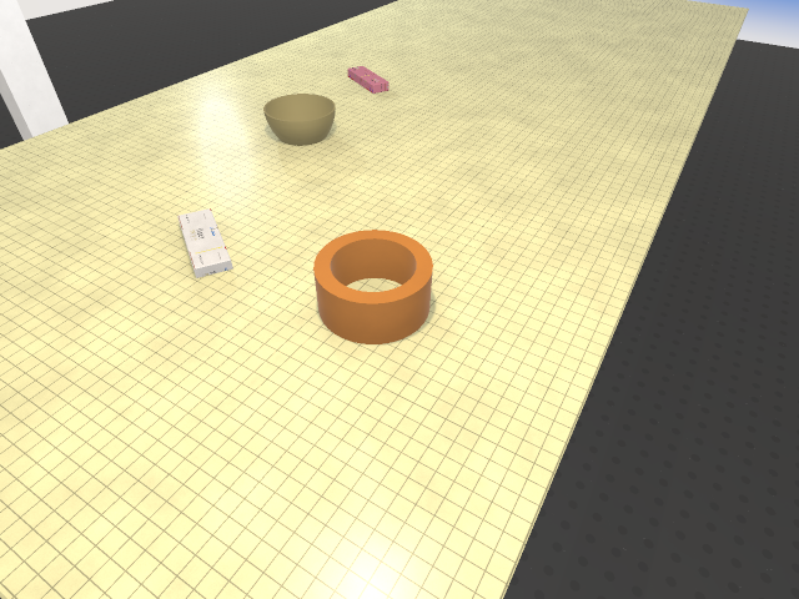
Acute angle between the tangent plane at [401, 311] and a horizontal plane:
90 deg
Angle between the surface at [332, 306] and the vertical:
0 deg
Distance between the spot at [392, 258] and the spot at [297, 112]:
398mm
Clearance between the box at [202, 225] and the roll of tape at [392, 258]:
100mm
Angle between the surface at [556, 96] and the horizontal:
0 deg
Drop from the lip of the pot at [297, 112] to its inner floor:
37mm
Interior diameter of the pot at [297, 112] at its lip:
96mm
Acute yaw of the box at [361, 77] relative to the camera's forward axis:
32 deg
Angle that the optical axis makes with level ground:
42 deg
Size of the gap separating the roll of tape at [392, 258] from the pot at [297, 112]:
280mm
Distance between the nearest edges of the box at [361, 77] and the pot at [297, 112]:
142mm
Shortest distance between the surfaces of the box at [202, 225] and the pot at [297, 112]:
184mm
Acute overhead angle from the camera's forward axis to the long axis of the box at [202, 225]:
27 deg
